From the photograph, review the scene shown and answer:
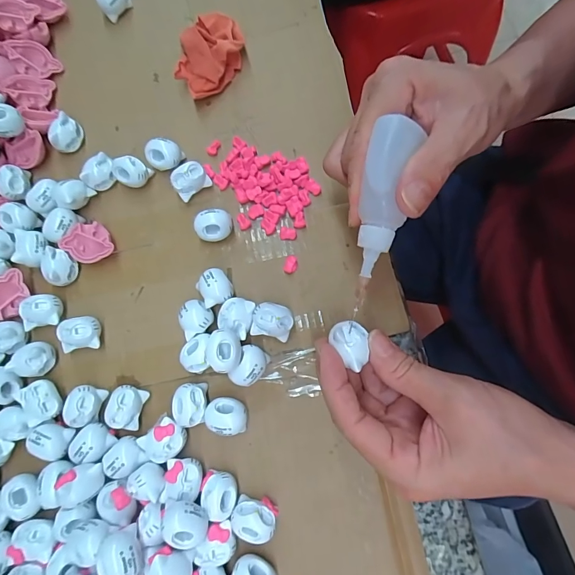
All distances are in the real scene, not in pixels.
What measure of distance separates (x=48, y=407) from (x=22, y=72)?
0.26 meters

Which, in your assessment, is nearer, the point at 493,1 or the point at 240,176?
the point at 240,176

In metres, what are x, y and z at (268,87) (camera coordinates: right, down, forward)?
(-0.015, -0.159, 0.303)

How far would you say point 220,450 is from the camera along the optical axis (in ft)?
0.80

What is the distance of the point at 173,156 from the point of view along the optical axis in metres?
0.28

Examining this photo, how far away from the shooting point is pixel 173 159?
0.28m

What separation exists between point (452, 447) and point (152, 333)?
0.19m

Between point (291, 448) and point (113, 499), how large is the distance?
10.8 centimetres

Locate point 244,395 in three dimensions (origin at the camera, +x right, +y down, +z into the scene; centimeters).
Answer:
(-2.8, 7.1, 24.9)

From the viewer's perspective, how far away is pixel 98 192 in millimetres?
285

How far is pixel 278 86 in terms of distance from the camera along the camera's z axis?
303 millimetres

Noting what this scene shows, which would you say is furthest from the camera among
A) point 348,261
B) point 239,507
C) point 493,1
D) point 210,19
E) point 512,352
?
point 493,1

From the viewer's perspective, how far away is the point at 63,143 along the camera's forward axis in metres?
0.29

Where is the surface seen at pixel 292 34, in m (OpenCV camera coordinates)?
(0.004, -0.207, 0.311)

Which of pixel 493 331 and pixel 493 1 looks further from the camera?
pixel 493 1

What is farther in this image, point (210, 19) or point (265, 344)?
point (210, 19)

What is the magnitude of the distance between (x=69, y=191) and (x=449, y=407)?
0.905ft

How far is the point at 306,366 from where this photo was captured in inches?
9.90

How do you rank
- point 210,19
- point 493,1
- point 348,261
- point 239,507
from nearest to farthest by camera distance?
point 239,507
point 348,261
point 210,19
point 493,1

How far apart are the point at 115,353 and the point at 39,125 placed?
0.597 ft

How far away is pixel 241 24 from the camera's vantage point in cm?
30.5

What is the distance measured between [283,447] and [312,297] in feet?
0.33

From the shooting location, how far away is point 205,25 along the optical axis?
0.30 meters
